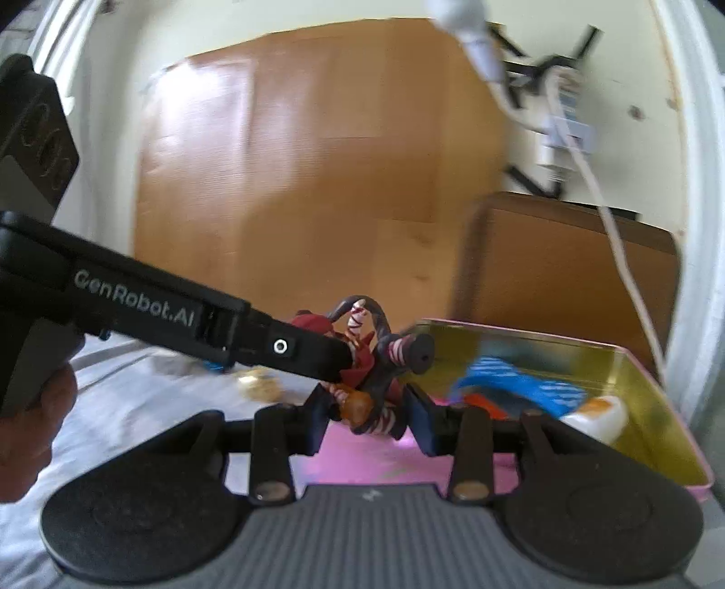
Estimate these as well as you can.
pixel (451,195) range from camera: 430 millimeters.
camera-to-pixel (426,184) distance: 434 millimeters.
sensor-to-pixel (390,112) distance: 417 millimeters.
